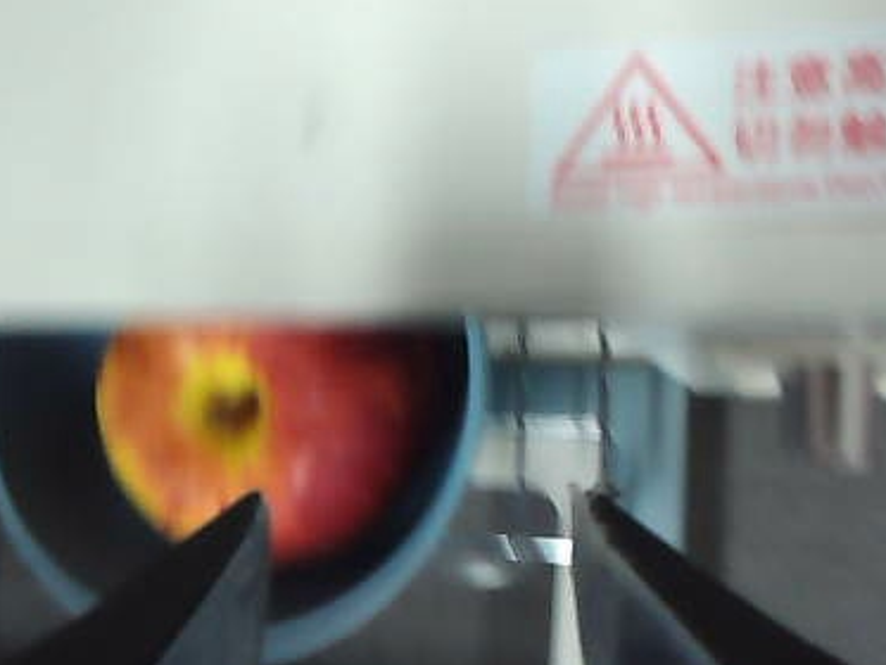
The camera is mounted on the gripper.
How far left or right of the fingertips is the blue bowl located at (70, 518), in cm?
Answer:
7.8 cm left
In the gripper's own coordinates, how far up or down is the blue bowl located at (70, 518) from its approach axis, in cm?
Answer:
5.4 cm down
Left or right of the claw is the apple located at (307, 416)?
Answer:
Left
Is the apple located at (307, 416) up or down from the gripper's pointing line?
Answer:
Down
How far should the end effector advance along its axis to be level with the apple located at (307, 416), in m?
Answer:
About 0.073 m
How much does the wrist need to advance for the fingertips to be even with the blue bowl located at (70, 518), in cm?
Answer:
About 8.7 cm
